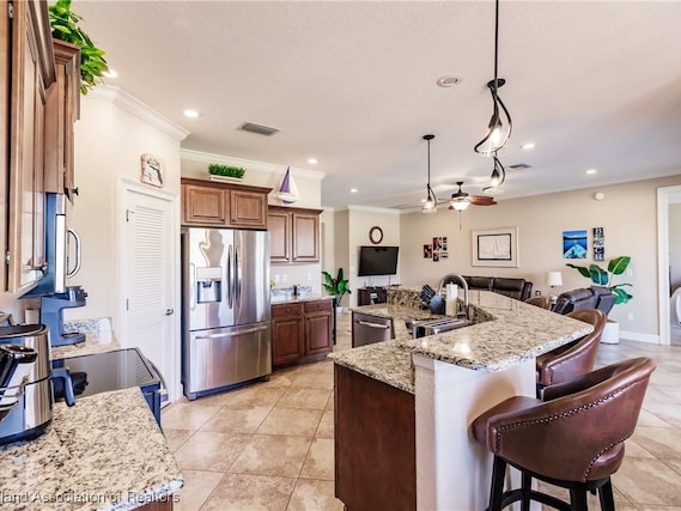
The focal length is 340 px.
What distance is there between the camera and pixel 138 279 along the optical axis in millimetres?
2973

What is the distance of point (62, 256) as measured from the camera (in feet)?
4.13

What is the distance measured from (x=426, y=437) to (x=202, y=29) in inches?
91.8

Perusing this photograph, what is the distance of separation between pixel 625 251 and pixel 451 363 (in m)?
6.26

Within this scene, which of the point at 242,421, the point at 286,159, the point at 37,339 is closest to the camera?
the point at 37,339

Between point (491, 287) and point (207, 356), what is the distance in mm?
5743

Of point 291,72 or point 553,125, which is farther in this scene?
point 553,125

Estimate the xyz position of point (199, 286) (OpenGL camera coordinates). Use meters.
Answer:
(-1.45, -0.32, -3.55)

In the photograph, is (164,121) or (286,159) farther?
(286,159)

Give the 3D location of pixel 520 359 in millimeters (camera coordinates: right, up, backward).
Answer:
(633, -367, -1208)

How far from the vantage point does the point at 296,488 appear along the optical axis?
2142 millimetres

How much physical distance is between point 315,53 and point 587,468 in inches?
95.8

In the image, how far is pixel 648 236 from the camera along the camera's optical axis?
5443 mm

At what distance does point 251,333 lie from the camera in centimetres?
387

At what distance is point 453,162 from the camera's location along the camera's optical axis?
4.61 m

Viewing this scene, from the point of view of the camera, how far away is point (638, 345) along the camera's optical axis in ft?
17.8

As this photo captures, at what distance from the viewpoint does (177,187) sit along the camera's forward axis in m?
3.50

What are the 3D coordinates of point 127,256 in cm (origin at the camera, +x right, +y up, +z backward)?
(-175, -1, -285)

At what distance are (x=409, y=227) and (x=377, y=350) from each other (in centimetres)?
770

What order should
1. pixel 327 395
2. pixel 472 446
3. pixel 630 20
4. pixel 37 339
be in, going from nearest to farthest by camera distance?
pixel 37 339 → pixel 472 446 → pixel 630 20 → pixel 327 395

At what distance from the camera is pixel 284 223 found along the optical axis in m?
4.71

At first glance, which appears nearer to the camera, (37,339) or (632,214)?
(37,339)

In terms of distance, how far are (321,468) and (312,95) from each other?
2736 millimetres
